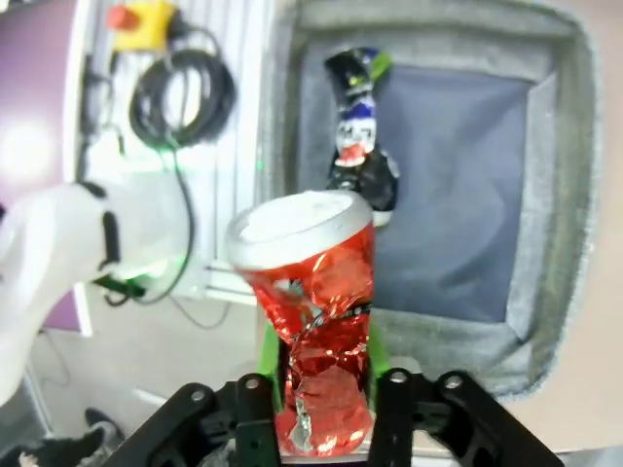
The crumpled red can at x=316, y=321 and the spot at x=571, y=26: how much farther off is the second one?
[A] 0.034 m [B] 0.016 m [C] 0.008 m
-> A
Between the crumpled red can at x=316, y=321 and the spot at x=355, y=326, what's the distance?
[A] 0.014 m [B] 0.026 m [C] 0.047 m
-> A
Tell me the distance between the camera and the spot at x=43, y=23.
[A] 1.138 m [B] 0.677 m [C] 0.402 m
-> C
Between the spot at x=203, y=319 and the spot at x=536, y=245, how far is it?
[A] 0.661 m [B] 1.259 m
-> B
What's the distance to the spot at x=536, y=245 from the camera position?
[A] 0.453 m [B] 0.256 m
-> B
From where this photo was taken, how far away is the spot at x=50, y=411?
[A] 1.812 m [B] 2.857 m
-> A
